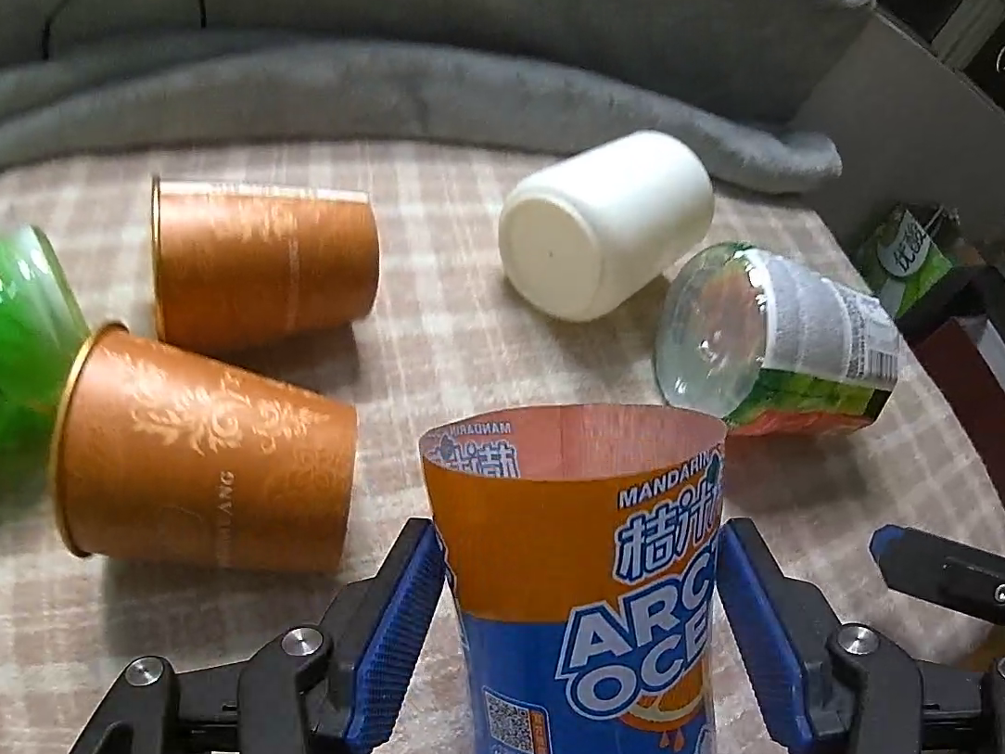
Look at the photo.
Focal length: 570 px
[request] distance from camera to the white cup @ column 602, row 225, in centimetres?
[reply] 22.6 cm
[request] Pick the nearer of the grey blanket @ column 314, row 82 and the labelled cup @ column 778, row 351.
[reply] the labelled cup
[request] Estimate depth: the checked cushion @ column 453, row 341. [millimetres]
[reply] 245 mm
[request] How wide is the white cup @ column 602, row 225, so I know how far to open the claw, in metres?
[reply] 0.067 m
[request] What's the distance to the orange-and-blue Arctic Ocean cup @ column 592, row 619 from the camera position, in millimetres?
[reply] 90 mm
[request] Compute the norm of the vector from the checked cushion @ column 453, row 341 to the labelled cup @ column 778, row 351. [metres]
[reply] 0.136 m
